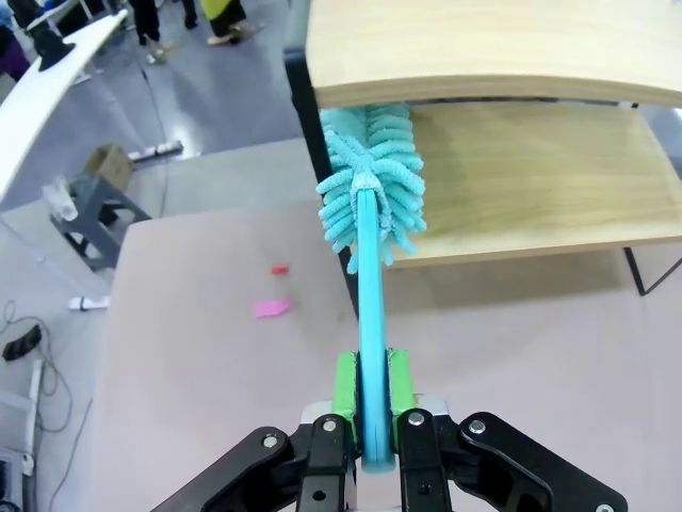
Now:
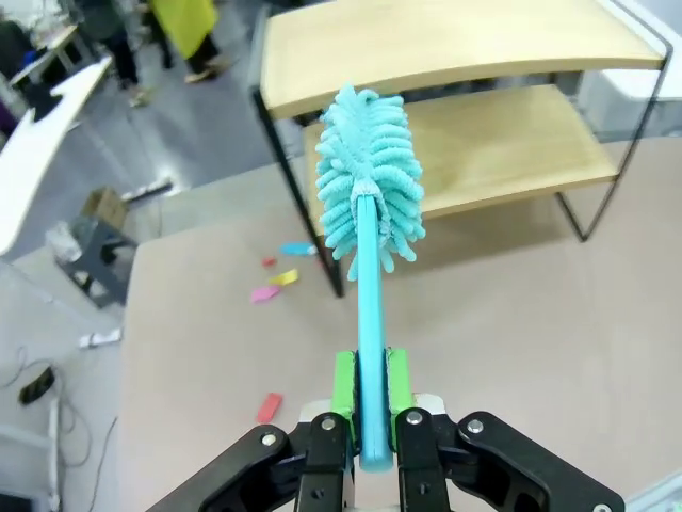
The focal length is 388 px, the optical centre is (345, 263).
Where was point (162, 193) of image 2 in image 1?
[172, 156]
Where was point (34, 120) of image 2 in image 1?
[40, 68]
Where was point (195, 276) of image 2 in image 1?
[192, 273]
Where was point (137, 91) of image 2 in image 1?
[157, 47]
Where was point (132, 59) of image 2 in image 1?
[157, 14]
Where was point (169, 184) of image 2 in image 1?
[180, 147]
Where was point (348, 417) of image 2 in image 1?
on the gripper
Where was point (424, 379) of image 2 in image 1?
hidden
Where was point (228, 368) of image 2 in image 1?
[221, 391]
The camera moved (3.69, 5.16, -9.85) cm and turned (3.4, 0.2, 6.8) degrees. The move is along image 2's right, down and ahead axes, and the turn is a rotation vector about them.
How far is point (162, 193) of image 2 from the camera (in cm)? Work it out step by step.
Match in image 1: (172, 156)
Lens distortion: too large to triangulate
Depth: about 217.7 cm
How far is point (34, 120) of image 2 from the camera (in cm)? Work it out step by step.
Match in image 1: (40, 68)
Lens distortion: too large to triangulate
Depth: about 134.2 cm
